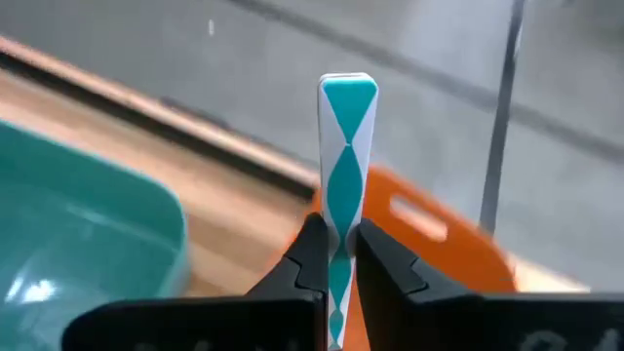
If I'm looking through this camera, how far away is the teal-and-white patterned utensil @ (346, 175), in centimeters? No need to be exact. About 9 centimeters from the camera.
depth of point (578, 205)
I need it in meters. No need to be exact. Around 1.42 meters.
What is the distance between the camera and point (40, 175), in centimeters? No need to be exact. 31 centimeters or so.
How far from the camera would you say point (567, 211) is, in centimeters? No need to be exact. The depth is 140 centimeters.
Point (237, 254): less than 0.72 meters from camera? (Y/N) Y.
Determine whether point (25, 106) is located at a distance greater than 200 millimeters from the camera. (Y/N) Y.
